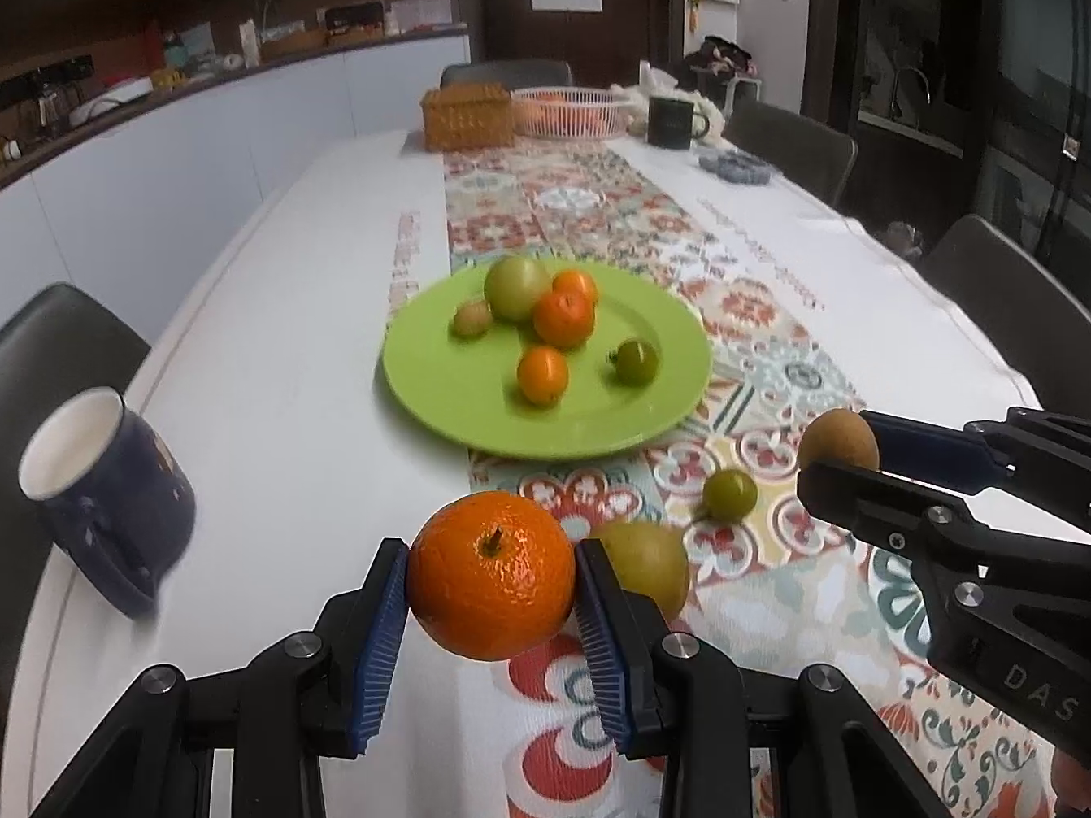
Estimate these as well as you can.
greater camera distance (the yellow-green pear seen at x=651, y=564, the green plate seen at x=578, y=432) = green plate
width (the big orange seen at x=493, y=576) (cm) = 3.7
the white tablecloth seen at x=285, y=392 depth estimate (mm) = 340
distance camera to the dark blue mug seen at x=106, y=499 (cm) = 18.8
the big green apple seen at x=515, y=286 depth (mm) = 340
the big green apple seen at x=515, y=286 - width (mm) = 42
